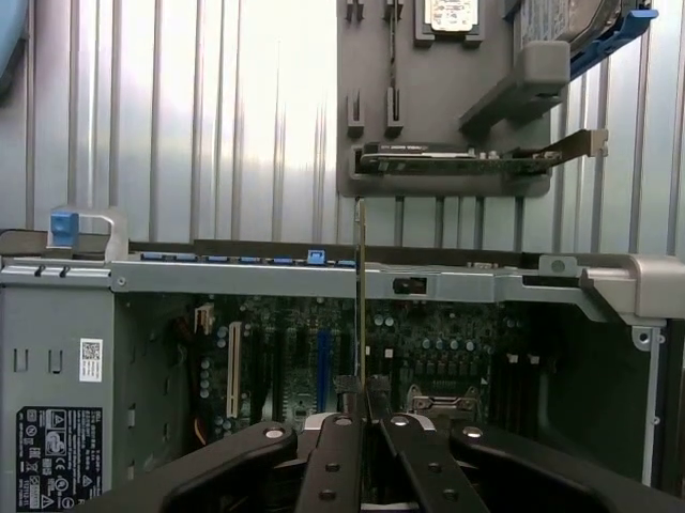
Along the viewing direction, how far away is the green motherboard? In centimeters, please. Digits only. 39.3
